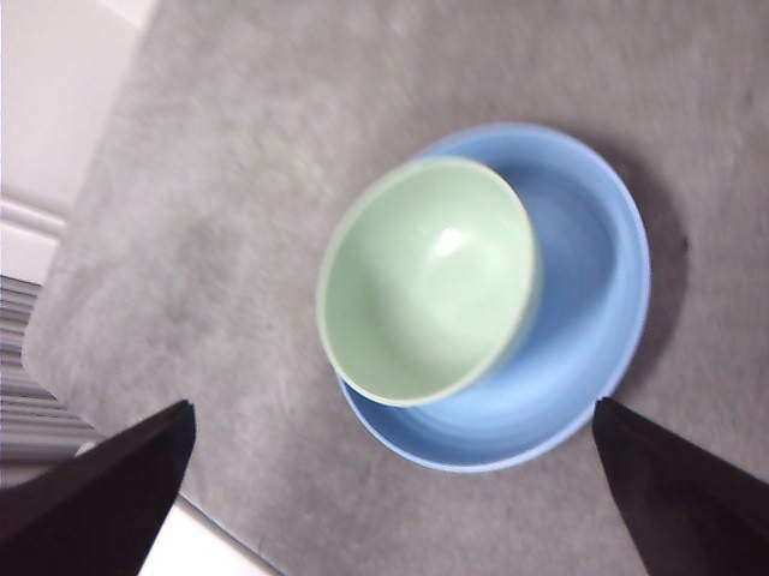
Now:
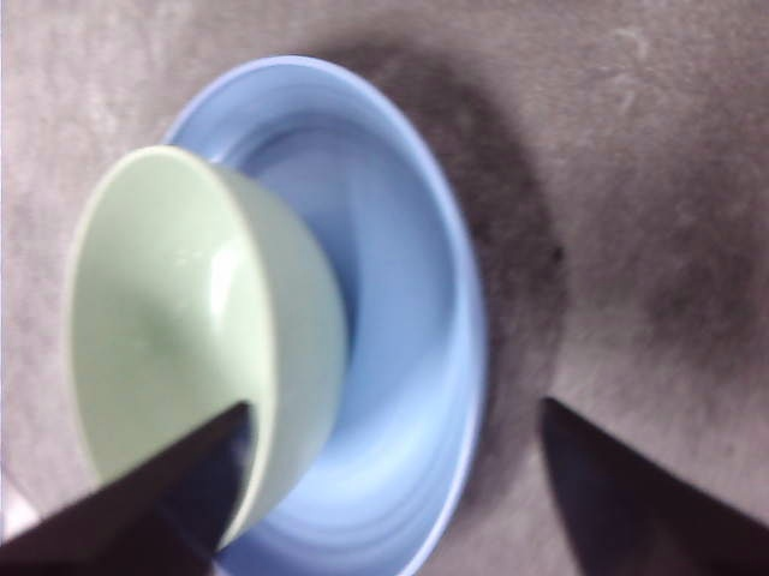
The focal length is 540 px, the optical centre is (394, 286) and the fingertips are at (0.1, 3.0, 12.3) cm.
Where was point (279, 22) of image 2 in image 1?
[485, 115]
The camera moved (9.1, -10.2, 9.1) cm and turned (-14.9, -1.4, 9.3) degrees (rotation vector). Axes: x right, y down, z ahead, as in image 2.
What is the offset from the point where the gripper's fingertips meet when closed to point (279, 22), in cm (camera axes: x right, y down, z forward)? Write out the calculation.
In image 1: (485, 115)
Lens distortion: small
Corrected for the turn = (485, 115) rotated by (14.9, 1.4, -9.3) degrees = (466, -75)
Shift in x = 466 − 279 = 187 px
Pixels from centre = 466 − 394 = 72 px
Depth = (focal length × move right − pixels from centre × move ahead) / shift = (540 × 9.1 − 72 × 9.1) / 187 = (4914 − 655.2) / 187 = 4258.8 / 187 = 22.8 cm
Right of the camera = (x − centre x) × depth / focal length = (279 − 394) × 22.8 / 540 = -4.9 cm
Down from the camera = (y − centre y) × depth / focal length = (22 − 286) × 22.8 / 540 = -11.1 cm
From the fingertips = (right, down, depth) − fingertips = (-4.9, -11.1, 22.8) − (0.1, 3.0, 12.3) = (-5.0, -14.1, 10.5) cm
Would the fingertips close on that exact spot? no
